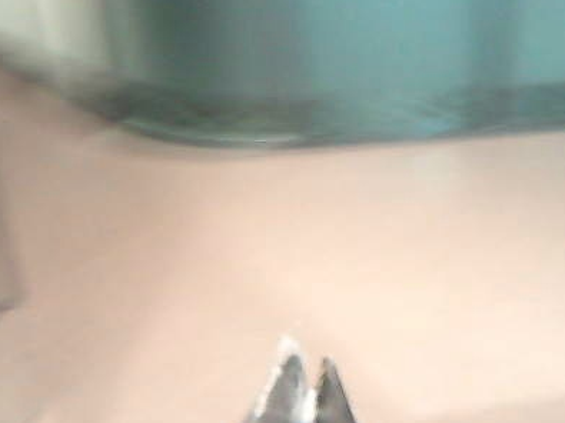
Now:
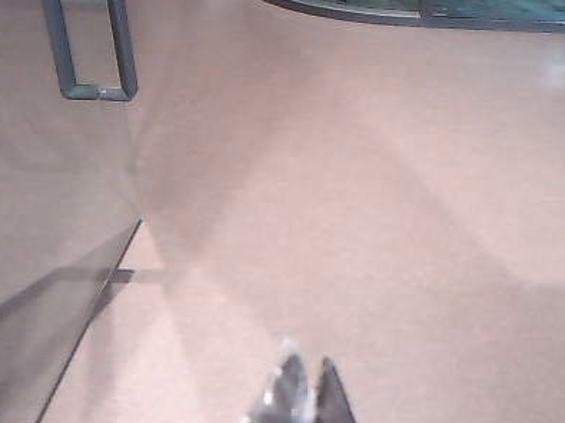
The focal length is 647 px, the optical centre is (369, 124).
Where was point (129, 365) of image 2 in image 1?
out of view
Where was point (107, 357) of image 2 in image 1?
out of view
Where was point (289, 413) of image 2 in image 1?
on the gripper
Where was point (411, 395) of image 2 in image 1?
out of view
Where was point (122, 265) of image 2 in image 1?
out of view
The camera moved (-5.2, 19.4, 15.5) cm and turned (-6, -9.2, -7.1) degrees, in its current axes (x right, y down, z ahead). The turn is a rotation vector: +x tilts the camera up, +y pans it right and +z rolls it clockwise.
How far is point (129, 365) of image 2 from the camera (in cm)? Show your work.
In image 1: out of view, so can't triangulate
Depth by eye ~ 118.8 cm
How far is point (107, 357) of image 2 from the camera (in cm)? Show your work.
In image 1: out of view, so can't triangulate
Depth by eye ~ 120.0 cm
